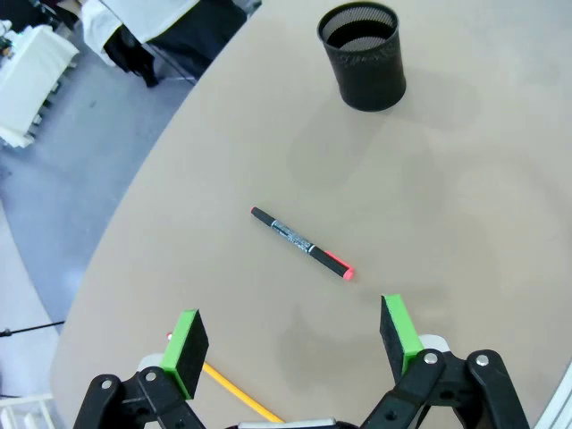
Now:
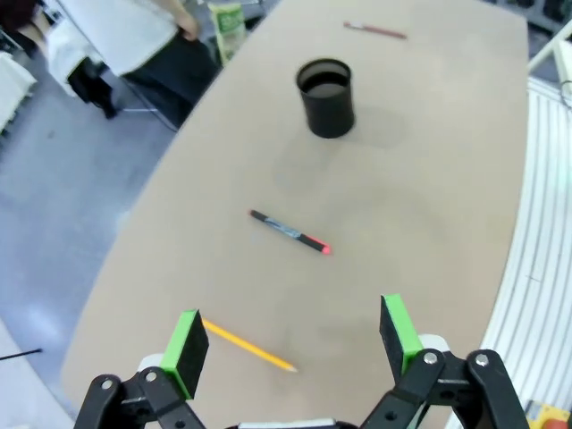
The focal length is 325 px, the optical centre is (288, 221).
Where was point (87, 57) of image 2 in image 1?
[122, 25]
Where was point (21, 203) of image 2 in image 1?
[60, 172]
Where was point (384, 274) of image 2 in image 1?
[427, 319]
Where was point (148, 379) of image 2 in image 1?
on the gripper
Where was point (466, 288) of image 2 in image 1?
[534, 347]
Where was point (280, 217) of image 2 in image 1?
[290, 221]
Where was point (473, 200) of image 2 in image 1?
[560, 218]
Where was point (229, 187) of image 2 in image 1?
[230, 174]
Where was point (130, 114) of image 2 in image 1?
[171, 83]
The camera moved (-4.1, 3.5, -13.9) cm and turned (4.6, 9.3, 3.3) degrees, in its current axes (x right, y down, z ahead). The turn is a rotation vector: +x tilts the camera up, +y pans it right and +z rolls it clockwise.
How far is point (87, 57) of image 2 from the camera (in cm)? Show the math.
In image 1: (122, 25)
Lens distortion: too large to triangulate
Estimated depth ~ 160.3 cm
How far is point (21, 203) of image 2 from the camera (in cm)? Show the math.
In image 1: (60, 172)
Lens distortion: too large to triangulate
Estimated depth ~ 208.9 cm
